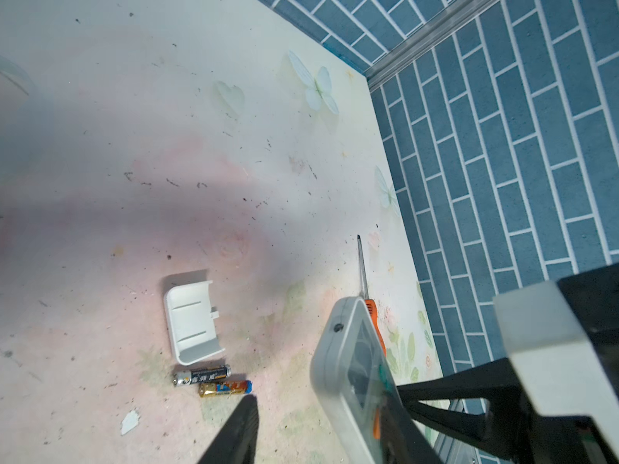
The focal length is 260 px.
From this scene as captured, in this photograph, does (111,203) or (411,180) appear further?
(411,180)

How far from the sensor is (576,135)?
441mm

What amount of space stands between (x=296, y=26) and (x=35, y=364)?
21.25 inches

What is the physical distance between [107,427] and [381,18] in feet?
2.157

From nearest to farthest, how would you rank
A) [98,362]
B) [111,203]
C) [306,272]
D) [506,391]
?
1. [506,391]
2. [98,362]
3. [111,203]
4. [306,272]

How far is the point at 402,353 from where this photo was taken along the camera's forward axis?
44.1 centimetres

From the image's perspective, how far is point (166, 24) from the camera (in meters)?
0.268

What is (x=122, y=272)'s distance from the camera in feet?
0.610

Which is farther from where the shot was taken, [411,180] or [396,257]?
[411,180]

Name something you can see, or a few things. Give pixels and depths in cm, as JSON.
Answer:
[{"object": "white cover", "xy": [192, 321], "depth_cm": 20.7}]

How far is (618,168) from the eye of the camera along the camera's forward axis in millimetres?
410

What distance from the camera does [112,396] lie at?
6.42 inches

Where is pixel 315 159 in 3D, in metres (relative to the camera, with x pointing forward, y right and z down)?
(0.390, 0.009, -0.096)

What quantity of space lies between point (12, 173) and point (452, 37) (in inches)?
27.49

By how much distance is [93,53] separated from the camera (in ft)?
0.704

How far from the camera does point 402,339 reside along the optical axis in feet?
1.488

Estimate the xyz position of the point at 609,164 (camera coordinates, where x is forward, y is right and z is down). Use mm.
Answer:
(416, 485, -101)

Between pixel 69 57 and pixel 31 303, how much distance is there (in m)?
0.163
